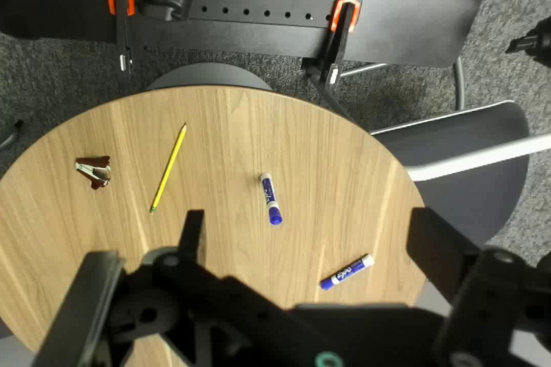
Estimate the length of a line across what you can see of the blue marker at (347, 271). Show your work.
Real span ≈ 12.4 cm
Edge pixels: (321, 287), (372, 257)
Span in pixels = √((372 - 321)² + (287 - 257)²) = 59 px
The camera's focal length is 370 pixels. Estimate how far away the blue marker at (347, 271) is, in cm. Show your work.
Depth = focal length · real span / span in pixels = 370 · 12.4 / 59 = 77.8 cm
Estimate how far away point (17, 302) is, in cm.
75.8
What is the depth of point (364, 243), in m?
0.739
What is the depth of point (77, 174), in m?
0.612
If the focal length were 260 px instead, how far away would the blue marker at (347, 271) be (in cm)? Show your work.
Depth = focal length · real span / span in pixels = 260 · 12.4 / 59 = 54.6 cm
